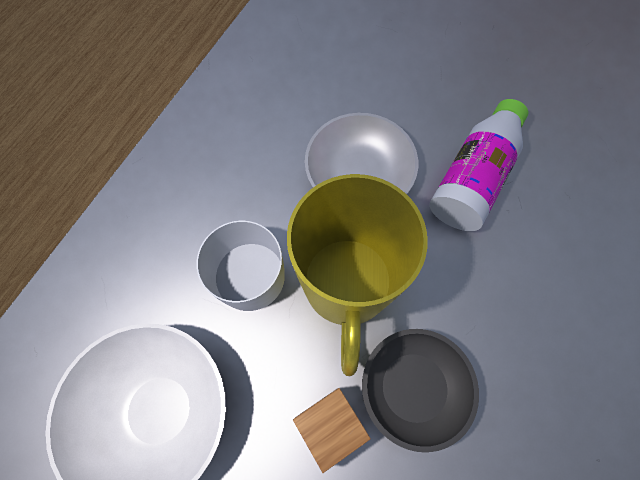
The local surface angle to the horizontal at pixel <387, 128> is 57 deg.
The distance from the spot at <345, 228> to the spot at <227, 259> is 114 millimeters.
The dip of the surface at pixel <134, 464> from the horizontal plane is 38 deg.
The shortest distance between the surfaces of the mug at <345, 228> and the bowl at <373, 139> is 18 millimeters.
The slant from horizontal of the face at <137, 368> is 37 deg.
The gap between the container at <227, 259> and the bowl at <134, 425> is 34 millimeters.
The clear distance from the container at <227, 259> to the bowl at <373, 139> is 61 millimeters.
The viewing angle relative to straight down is 20 deg.
